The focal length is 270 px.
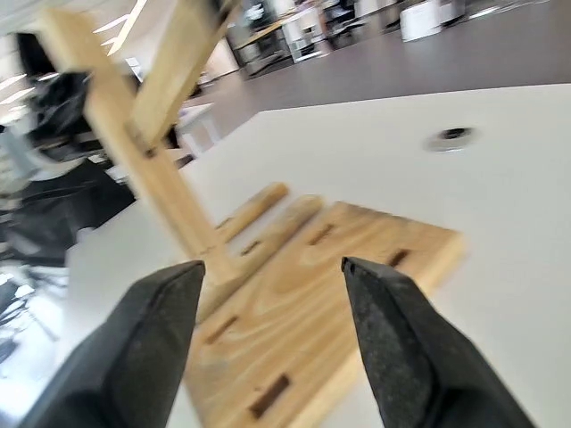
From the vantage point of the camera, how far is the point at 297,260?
0.268 m

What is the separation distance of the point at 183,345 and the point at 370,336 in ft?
0.182

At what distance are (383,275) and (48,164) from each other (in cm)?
27.8

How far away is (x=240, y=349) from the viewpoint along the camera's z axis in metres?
0.218

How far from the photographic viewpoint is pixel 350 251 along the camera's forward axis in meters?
0.246

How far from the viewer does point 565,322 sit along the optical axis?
0.536 ft

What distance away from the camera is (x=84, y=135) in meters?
0.224

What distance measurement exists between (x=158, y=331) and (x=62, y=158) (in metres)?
0.254

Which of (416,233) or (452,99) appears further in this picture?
(452,99)

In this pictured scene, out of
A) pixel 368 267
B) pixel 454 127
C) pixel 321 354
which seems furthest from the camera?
pixel 454 127

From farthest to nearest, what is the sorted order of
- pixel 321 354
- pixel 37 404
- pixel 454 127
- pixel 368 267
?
pixel 454 127, pixel 321 354, pixel 368 267, pixel 37 404

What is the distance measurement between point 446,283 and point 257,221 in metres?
0.262

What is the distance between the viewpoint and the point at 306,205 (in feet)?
1.166

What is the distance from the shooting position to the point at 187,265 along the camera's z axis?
0.304 ft

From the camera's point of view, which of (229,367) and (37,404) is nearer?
(37,404)

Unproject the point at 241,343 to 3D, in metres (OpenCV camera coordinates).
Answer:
(-0.032, 0.087, 0.221)

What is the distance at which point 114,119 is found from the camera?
210mm

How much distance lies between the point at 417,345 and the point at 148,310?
0.060m

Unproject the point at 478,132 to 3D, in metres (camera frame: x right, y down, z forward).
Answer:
(0.233, -0.124, 0.319)

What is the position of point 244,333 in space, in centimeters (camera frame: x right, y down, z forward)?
(-3.0, 8.1, 22.7)

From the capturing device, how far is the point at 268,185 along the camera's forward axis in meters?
0.440

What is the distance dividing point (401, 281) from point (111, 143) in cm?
23.7

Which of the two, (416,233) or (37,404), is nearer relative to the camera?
(37,404)
